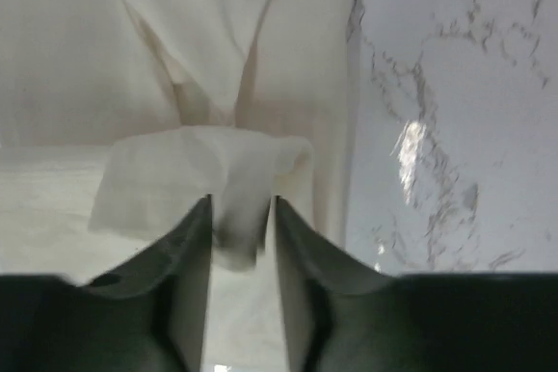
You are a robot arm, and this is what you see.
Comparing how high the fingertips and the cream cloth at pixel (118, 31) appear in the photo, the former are lower.
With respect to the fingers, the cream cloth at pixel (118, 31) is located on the left.
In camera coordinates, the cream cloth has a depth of 8.5 inches.
